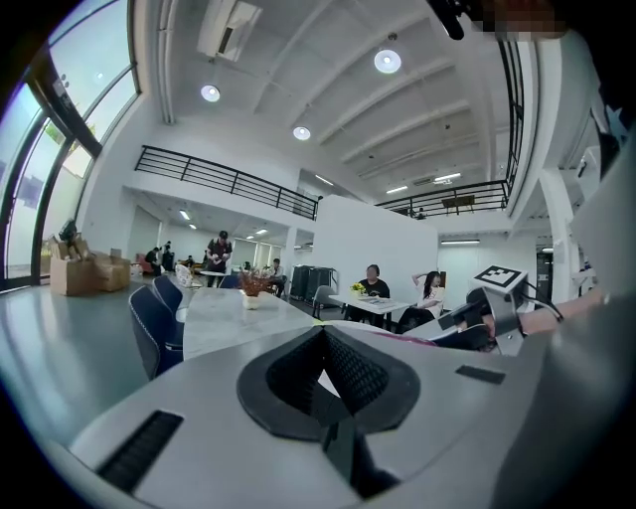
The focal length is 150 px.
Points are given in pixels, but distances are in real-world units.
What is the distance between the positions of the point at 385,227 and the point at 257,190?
3.866 metres

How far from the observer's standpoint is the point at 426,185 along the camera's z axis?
6.156 meters

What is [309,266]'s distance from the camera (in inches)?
166.51

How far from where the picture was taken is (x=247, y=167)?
13.665 ft

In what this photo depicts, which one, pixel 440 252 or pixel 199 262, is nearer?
pixel 440 252

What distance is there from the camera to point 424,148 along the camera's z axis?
15.471ft

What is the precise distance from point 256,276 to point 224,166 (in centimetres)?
466.7

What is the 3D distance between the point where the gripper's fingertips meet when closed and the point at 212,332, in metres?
0.620

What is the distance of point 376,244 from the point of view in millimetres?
3379

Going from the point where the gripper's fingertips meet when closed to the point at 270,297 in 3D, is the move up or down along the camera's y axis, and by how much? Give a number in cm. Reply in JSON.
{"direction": "down", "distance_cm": 33.2}

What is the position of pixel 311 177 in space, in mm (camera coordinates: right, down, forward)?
(-398, -3402, 6290)

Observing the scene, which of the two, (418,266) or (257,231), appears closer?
(418,266)

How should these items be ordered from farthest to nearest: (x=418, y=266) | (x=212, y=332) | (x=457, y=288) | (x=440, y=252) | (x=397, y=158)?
(x=397, y=158) > (x=440, y=252) > (x=457, y=288) > (x=418, y=266) > (x=212, y=332)

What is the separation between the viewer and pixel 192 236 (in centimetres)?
584.5

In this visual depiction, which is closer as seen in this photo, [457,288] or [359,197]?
[457,288]

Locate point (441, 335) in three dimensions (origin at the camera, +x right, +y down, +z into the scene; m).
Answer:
(0.128, 0.087, 0.122)

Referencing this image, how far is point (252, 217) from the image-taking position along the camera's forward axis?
4.356 m

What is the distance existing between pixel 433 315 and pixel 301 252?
748.8 cm

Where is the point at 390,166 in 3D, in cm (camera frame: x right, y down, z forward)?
(323.5, -405.9, 607.8)

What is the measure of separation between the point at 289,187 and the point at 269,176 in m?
0.805

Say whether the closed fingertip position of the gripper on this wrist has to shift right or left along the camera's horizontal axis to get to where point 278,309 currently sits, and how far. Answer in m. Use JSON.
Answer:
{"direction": "left", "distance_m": 0.287}

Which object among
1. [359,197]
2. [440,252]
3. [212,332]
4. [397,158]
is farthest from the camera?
[359,197]

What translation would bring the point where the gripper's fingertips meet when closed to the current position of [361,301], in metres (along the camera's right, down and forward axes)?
(0.397, 0.426, 1.319)

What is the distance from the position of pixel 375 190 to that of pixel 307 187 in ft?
13.131

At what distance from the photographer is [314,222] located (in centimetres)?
551.8

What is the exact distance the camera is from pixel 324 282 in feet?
12.394

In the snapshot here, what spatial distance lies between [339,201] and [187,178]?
4.608m
